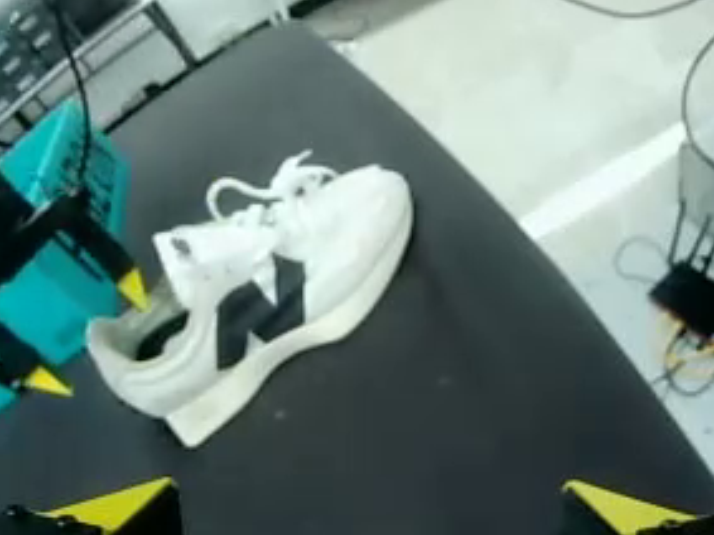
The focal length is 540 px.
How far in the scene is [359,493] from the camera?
0.328 meters

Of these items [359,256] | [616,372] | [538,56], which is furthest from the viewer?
[538,56]

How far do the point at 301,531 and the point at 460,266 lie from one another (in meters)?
0.231

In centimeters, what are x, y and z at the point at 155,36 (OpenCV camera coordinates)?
(-124.0, -142.1, 289.1)

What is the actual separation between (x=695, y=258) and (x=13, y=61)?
311.8 centimetres

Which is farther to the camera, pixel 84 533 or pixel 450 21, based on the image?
pixel 450 21

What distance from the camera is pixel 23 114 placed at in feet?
9.085

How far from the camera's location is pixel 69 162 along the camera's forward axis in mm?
636

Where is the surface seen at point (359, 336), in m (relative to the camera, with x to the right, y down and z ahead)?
(0.002, 0.054, 0.411)

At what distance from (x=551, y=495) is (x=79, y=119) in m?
0.798

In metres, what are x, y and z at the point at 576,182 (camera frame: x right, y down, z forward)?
(0.623, -0.245, 1.418)

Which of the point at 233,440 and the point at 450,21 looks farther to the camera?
the point at 450,21

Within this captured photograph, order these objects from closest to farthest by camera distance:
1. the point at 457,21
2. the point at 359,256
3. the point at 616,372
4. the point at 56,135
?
the point at 616,372 < the point at 359,256 < the point at 56,135 < the point at 457,21

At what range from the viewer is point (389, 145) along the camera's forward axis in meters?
0.553

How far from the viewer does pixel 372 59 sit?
7.872 feet

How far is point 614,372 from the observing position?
0.306 m

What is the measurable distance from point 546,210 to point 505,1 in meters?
1.485

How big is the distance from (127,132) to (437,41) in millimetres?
1731

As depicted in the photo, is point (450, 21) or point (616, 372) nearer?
point (616, 372)

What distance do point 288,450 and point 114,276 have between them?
177 millimetres

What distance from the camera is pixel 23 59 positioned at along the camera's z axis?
2.327 meters

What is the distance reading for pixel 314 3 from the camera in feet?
10.214

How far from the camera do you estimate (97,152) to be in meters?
0.739
